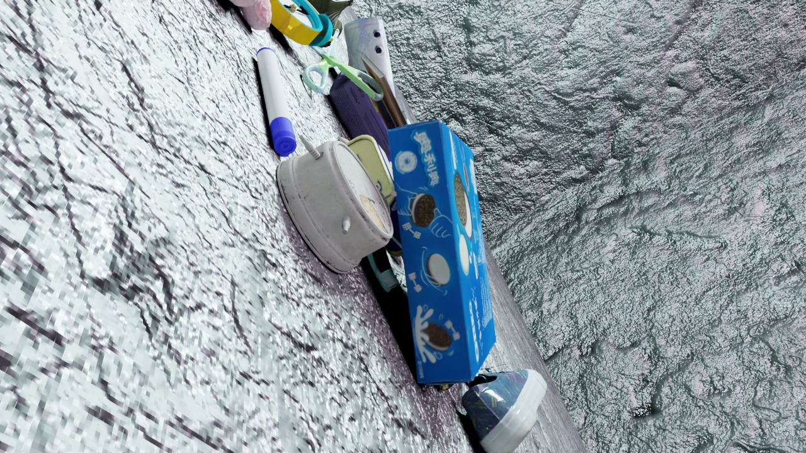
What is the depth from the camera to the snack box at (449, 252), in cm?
60.4
